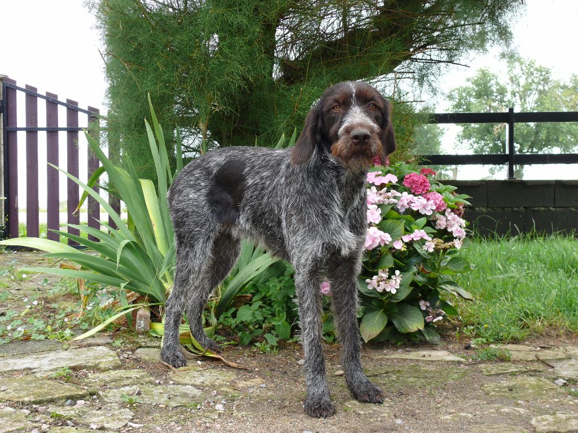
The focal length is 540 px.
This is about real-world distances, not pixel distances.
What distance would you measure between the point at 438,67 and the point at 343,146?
5.14 m

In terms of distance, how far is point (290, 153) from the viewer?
12.0 feet

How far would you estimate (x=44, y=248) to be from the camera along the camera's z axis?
15.1ft

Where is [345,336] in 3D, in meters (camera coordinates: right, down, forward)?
(0.34, 0.73, 3.28)

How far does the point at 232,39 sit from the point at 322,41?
1333mm

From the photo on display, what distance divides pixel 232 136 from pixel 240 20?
145 centimetres

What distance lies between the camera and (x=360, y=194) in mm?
3240

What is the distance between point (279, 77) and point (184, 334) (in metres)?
3.37

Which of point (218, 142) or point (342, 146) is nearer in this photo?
point (342, 146)

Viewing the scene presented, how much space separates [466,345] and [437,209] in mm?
1090

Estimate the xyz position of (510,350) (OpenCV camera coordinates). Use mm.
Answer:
(1637, 991, 4004)

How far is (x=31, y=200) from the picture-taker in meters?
9.51

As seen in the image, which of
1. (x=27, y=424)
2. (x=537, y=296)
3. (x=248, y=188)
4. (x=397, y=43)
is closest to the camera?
(x=27, y=424)

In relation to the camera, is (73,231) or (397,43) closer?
(397,43)

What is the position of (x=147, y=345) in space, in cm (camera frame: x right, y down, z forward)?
(-106, 97, 405)

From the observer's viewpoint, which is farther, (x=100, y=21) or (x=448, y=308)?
(x=100, y=21)

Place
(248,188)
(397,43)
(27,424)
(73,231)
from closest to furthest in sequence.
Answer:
(27,424)
(248,188)
(397,43)
(73,231)

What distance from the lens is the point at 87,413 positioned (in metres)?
2.89

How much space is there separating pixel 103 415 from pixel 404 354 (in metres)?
2.15

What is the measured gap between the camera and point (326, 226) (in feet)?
10.2

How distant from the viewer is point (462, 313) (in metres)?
4.65

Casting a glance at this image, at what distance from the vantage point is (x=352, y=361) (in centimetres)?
324

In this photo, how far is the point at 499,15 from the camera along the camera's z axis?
7.56m
